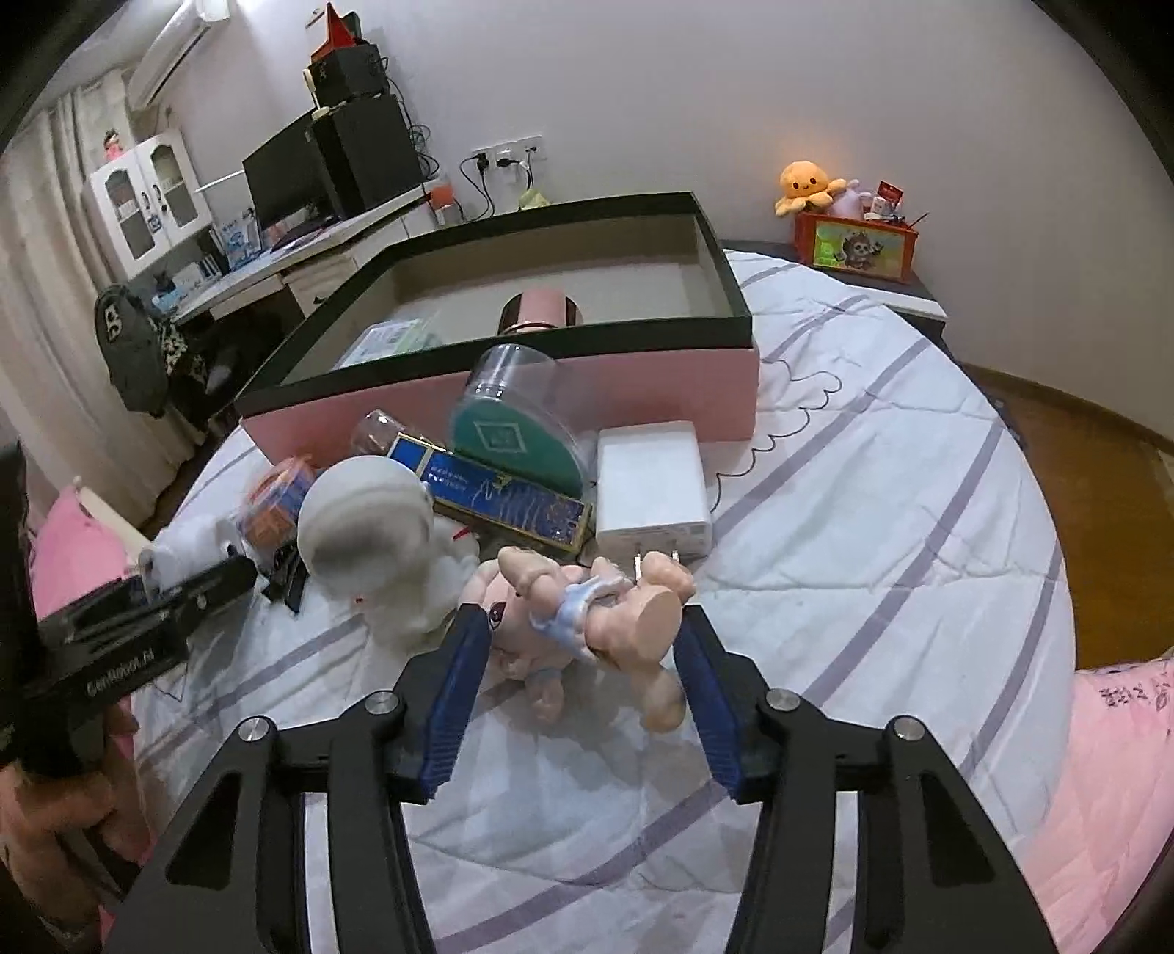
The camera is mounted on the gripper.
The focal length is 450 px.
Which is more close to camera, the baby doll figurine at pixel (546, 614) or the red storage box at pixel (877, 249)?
baby doll figurine

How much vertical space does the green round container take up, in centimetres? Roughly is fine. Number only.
6

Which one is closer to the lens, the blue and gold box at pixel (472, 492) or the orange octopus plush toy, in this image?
blue and gold box

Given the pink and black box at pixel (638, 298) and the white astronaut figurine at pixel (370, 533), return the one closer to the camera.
white astronaut figurine

